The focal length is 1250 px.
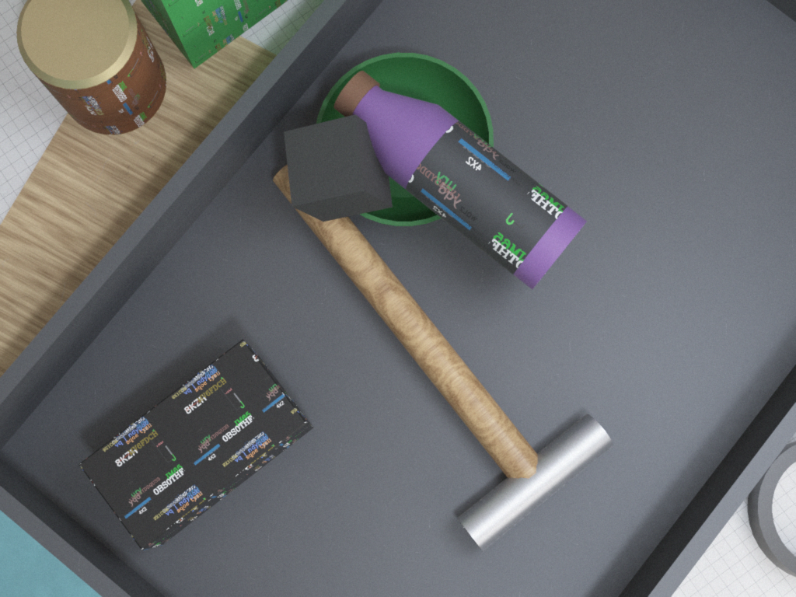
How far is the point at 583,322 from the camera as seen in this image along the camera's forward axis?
84.6 cm

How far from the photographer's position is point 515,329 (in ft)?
2.773

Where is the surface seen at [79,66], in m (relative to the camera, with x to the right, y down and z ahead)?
(-0.194, -0.141, 0.760)

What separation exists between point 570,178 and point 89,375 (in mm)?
354

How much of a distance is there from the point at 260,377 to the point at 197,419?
1.82 inches

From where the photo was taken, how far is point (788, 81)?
34.33 inches

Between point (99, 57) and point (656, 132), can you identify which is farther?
point (656, 132)

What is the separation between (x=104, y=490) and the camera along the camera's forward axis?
760 mm

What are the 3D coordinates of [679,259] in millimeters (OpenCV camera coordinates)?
(192, -27, 853)

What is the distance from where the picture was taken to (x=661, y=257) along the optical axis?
0.853 metres

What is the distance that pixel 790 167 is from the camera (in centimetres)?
86.3

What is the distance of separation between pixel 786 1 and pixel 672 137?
12.2 centimetres

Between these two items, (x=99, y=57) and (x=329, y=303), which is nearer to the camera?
(x=99, y=57)

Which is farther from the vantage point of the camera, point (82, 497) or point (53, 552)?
point (82, 497)

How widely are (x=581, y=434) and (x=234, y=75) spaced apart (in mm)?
343

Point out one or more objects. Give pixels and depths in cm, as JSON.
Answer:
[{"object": "box", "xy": [196, 446], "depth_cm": 76.5}, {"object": "bottle", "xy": [463, 179], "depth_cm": 75.7}]

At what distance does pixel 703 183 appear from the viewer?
0.861 metres

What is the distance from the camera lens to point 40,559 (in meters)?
1.543
